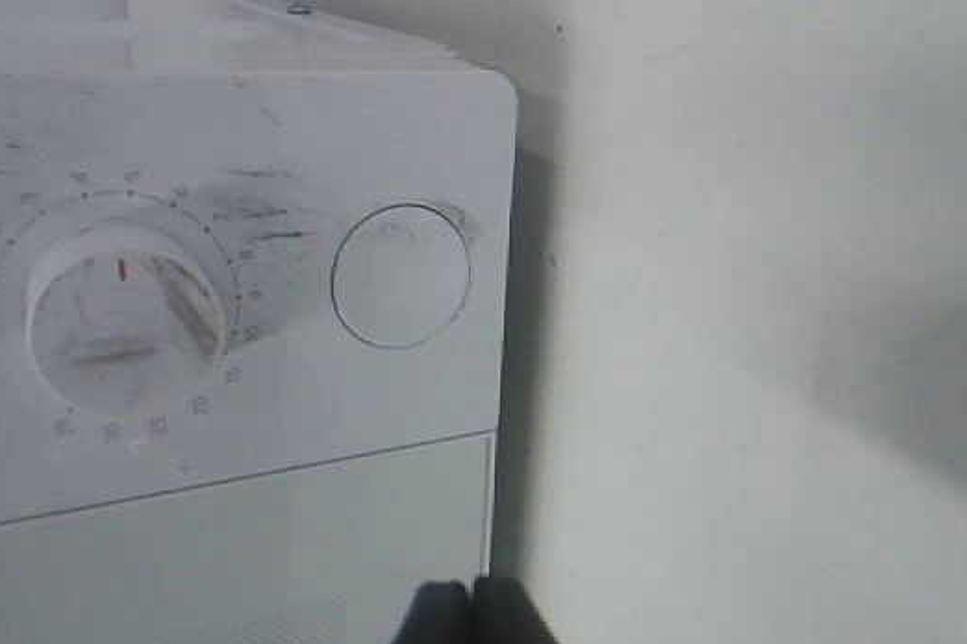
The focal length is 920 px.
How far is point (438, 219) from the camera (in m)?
0.219
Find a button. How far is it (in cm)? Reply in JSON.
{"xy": [402, 274], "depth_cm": 22.1}
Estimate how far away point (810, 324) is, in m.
0.167
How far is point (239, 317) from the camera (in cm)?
20.7
